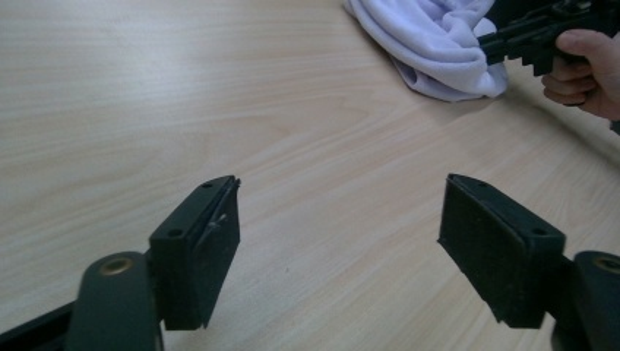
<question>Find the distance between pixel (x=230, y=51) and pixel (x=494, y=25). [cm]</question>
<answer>33.8 cm</answer>
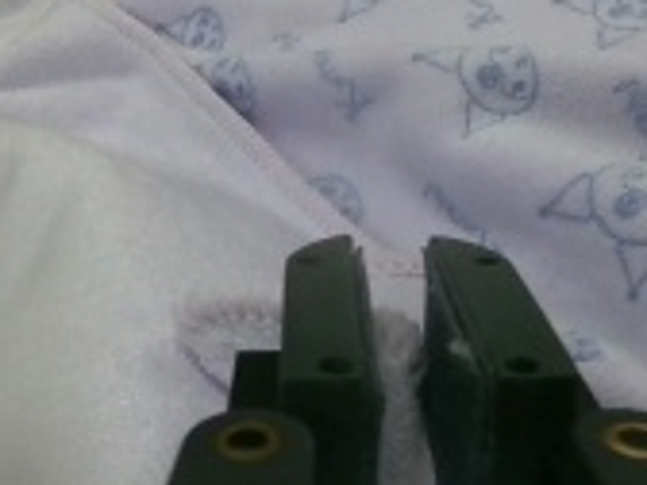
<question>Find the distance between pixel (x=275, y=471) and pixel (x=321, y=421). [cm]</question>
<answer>1.2 cm</answer>
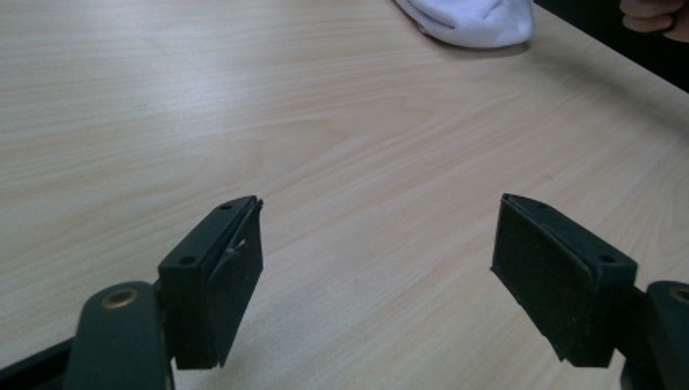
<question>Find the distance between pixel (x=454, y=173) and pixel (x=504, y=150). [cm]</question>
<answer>6.2 cm</answer>
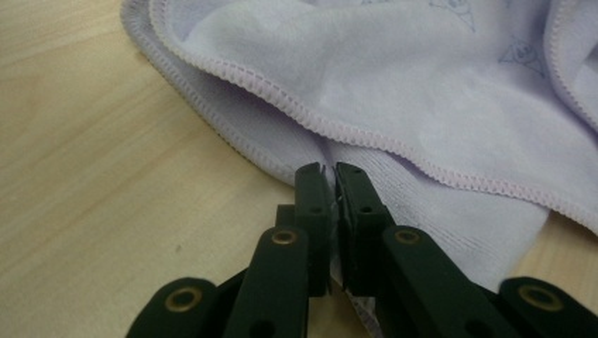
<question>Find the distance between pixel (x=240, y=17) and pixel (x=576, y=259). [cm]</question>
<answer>16.8 cm</answer>
